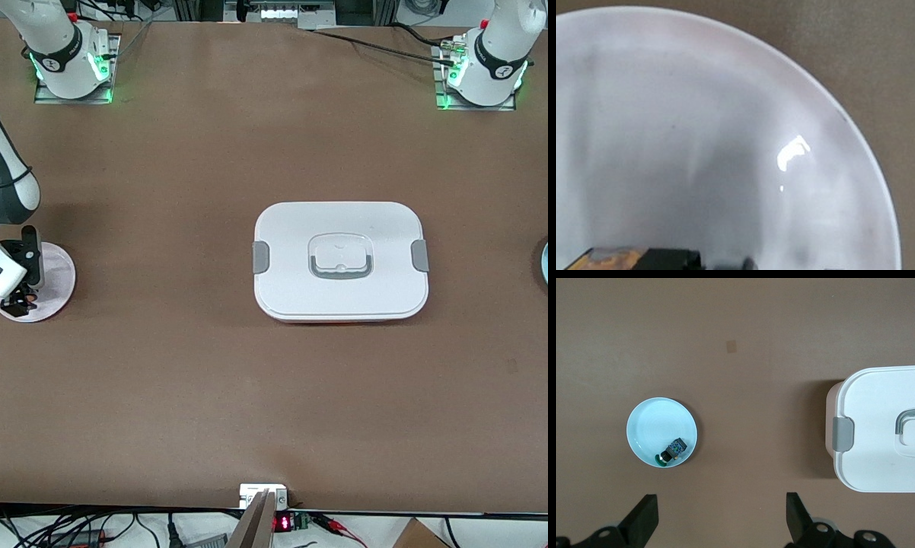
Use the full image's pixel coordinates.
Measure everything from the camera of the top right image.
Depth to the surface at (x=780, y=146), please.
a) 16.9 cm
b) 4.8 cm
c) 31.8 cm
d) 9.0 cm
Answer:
a
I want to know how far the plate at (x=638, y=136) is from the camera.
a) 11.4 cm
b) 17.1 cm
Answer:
b
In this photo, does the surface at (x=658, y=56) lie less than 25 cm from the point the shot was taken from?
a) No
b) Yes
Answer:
b
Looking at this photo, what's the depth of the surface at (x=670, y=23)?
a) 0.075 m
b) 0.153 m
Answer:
b
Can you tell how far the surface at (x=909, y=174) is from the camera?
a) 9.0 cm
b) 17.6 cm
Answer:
b
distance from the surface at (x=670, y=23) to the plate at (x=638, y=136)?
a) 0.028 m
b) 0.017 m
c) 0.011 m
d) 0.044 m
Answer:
d
